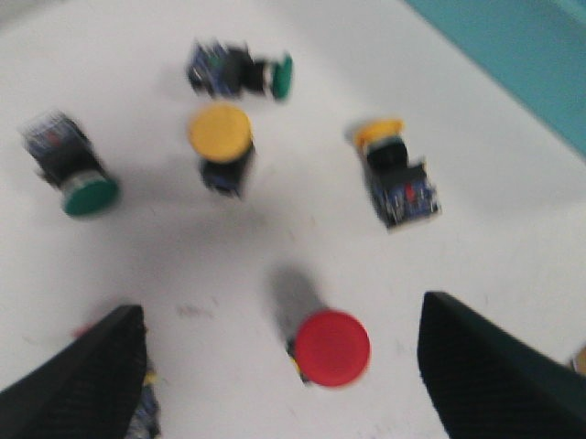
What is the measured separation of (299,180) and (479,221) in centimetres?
13.4

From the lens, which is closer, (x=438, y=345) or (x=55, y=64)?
(x=438, y=345)

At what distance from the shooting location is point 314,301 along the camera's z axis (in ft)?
1.015

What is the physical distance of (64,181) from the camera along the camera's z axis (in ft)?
1.018

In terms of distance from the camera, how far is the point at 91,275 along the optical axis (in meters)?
0.318

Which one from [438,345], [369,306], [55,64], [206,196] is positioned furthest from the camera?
[55,64]

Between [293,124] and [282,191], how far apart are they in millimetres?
57

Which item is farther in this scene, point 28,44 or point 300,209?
point 28,44

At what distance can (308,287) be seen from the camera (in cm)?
31.2

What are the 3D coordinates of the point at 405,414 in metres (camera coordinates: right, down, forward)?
(0.071, 0.136, 0.287)

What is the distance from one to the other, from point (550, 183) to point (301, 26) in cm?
23.5

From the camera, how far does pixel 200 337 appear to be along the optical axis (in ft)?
0.994

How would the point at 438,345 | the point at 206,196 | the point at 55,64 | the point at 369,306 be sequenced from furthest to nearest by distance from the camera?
1. the point at 55,64
2. the point at 206,196
3. the point at 369,306
4. the point at 438,345

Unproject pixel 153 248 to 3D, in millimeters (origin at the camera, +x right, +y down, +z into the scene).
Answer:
(-101, 35, 324)

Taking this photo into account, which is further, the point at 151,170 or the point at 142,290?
the point at 151,170

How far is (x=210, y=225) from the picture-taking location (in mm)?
329

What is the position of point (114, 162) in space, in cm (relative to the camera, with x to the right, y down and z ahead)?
(-13.7, -2.8, 34.6)

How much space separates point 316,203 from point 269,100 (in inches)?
3.76

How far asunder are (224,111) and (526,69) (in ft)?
0.740

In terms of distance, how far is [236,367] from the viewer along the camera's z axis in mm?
297

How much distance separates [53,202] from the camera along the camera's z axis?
33.6 cm

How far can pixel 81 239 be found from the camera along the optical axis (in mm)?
327

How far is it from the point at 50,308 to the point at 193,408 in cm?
12.0
